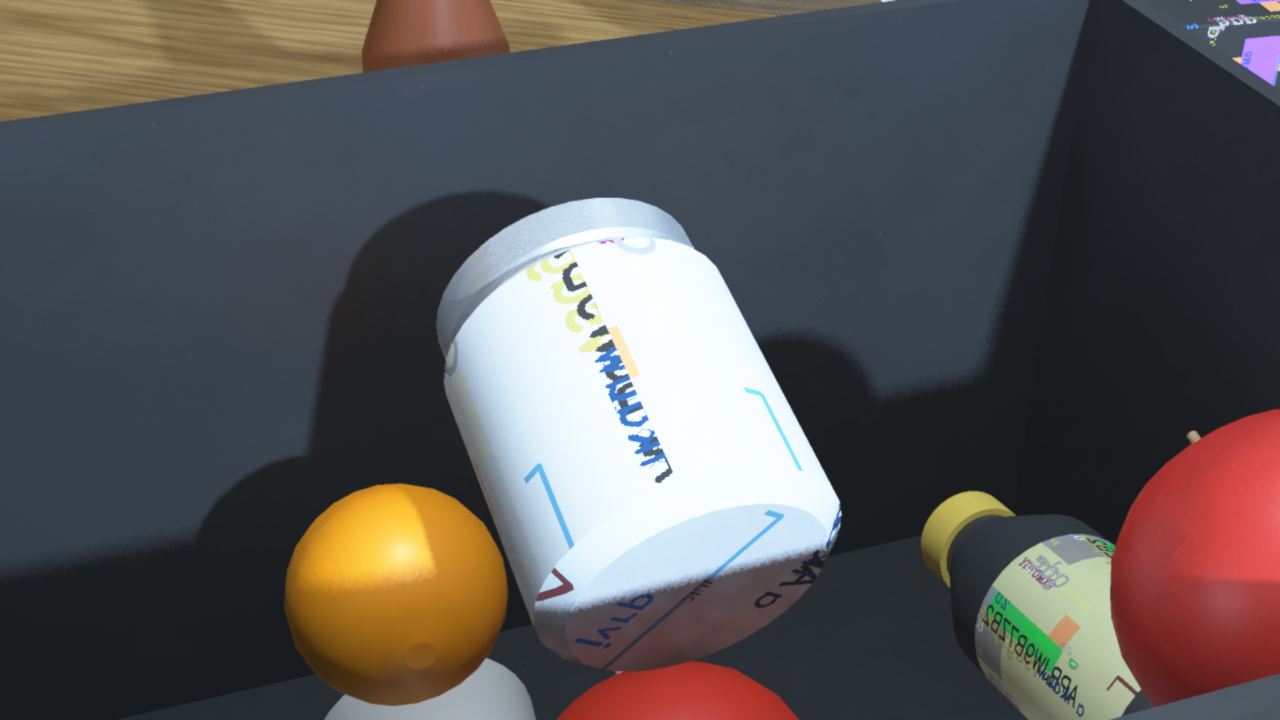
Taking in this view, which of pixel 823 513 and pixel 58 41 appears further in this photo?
pixel 58 41

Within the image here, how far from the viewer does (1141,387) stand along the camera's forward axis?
0.59 m

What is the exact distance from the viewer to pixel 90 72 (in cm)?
103.2

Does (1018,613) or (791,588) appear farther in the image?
(1018,613)

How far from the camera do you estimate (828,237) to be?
59.0 cm

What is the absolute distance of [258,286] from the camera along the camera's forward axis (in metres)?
0.53

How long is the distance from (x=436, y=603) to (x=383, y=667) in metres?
0.02

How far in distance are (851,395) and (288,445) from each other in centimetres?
19.8

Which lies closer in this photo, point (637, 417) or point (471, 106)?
point (637, 417)

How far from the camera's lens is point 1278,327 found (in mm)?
514

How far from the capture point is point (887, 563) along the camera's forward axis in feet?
2.19

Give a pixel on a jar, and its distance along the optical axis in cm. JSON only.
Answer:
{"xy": [629, 438], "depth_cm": 41.2}

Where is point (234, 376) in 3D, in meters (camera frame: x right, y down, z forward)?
(-0.123, 0.005, 0.542)

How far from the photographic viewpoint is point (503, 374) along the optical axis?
0.44 metres

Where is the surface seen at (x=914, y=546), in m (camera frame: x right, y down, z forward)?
(0.104, 0.070, 0.675)

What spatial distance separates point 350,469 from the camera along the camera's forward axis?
22.62 inches

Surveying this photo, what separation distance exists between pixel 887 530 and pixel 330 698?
0.21 metres

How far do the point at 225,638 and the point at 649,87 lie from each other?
23.1 centimetres
